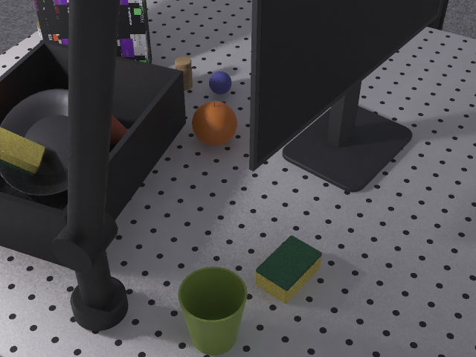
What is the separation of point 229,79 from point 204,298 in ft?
1.821

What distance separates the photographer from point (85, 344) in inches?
36.67

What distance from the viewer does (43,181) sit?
112.4 centimetres

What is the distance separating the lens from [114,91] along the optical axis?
4.287 ft

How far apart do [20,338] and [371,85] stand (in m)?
0.853

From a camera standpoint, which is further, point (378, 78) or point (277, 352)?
point (378, 78)

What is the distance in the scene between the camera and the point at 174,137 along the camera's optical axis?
126.4 centimetres

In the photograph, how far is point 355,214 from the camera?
112.0 cm

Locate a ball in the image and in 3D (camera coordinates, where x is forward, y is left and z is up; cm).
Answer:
(220, 82), at (134.0, 3.5, 19.2)

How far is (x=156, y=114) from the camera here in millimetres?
1160

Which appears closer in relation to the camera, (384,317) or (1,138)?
(384,317)

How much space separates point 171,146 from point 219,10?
1.731ft

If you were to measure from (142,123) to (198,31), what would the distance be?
51.5 cm

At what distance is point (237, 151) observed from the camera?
1.240 metres

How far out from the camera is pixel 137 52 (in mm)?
1391

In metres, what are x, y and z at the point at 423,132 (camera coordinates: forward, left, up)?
(1.282, -0.357, 0.088)

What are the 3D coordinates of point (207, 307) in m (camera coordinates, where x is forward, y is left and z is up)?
(0.948, 0.044, -0.183)

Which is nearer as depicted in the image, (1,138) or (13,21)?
(1,138)

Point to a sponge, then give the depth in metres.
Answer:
[288,268], 0.984 metres
